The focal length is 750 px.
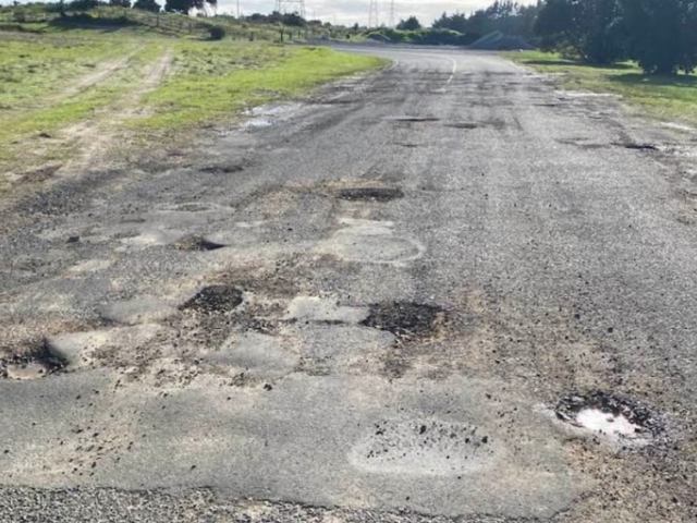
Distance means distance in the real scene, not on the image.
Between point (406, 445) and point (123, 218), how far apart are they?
483 centimetres

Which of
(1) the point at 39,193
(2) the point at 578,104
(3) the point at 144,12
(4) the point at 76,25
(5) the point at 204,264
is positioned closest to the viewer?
(5) the point at 204,264

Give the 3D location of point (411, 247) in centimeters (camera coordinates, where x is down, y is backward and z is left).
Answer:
(-12, -656, -55)

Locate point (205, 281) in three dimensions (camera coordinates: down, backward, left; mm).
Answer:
(152, -5664, 1081)

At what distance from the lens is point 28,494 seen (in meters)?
3.15

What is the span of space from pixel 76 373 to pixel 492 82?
980 inches

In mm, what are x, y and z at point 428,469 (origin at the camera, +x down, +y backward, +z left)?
(933, -3377, -360)

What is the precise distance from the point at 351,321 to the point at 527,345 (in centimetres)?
114

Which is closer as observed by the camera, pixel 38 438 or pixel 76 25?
pixel 38 438

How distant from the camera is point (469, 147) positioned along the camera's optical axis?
39.4ft

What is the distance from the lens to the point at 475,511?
3082 millimetres

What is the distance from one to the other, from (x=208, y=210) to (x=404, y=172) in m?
3.08

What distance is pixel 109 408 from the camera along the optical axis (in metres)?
3.87

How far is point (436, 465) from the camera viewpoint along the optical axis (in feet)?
11.2

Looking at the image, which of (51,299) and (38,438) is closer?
(38,438)

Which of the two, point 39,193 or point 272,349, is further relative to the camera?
point 39,193

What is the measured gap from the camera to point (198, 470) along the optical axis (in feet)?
11.0

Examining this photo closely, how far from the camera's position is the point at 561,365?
4.37m

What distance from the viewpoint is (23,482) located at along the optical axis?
3238 mm

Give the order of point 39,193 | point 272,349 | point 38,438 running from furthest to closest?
point 39,193 → point 272,349 → point 38,438

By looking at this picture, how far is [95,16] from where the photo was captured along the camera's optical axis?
64.8 m

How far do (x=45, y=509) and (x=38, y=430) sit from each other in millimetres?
681

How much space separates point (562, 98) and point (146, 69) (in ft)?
52.6
